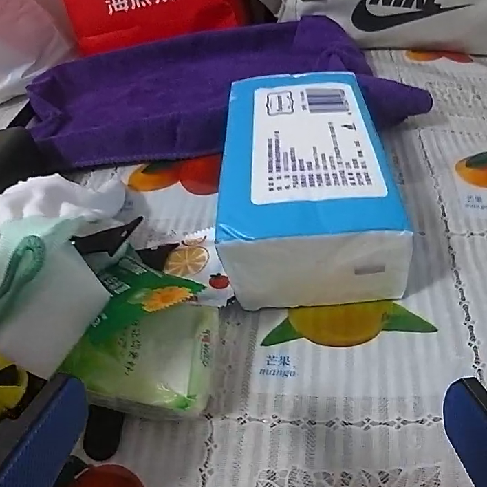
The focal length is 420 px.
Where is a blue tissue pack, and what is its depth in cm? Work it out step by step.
Location: (311, 201)
Opposite edges: (219, 195), (397, 184)
Apparent size = √((397 - 219)² + (195 - 184)²) = 178 px
Actual size ≈ 8.6 cm
Depth = focal length × actual size / apparent size = 420 × 8.6 / 178 = 20.3 cm
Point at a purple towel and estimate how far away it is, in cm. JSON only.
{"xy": [145, 97], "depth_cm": 41.1}
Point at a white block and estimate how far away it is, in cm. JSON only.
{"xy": [49, 318], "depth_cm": 15.6}
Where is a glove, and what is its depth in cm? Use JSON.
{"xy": [27, 256], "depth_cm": 14.1}
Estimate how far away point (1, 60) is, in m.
0.435
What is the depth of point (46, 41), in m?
0.470
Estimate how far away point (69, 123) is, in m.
0.402
